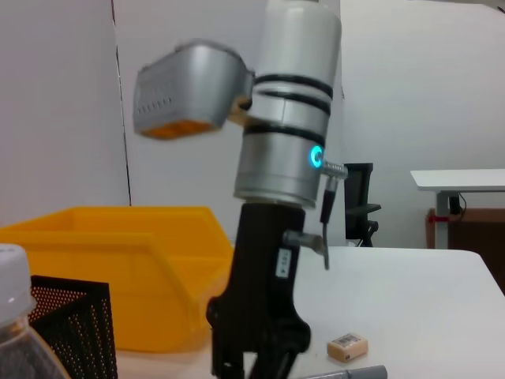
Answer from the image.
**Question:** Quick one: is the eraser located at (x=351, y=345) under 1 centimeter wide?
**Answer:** Nope

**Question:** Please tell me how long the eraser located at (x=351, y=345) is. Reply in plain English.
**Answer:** The longest measurement of the eraser located at (x=351, y=345) is around 4 centimeters.

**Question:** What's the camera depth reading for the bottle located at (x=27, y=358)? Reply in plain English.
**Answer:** The camera sees the bottle located at (x=27, y=358) at a depth of 15 centimeters.

